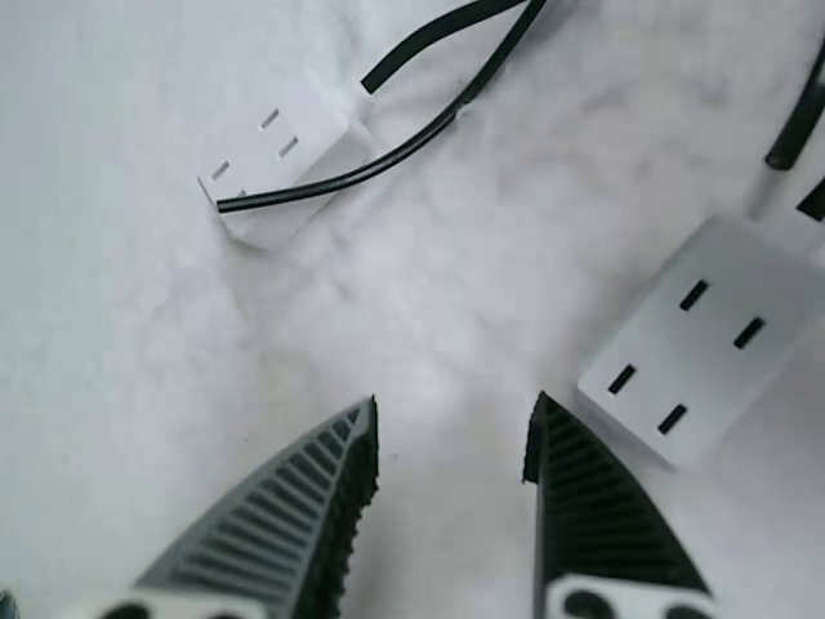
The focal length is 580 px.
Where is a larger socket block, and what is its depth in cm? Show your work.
Location: (698, 341)
Edge pixels: (632, 435), (776, 246)
Span in pixels = sqrt((776 - 632)**2 + (435 - 246)**2) = 238 px
Physical span ~ 5.1 cm
Distance = focal length * physical span / span in pixels = 580 * 5.1 / 238 = 12.4 cm
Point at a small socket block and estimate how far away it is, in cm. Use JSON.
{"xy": [277, 154], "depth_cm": 16.1}
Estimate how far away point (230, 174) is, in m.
0.17
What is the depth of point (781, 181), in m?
0.13
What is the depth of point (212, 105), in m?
0.20
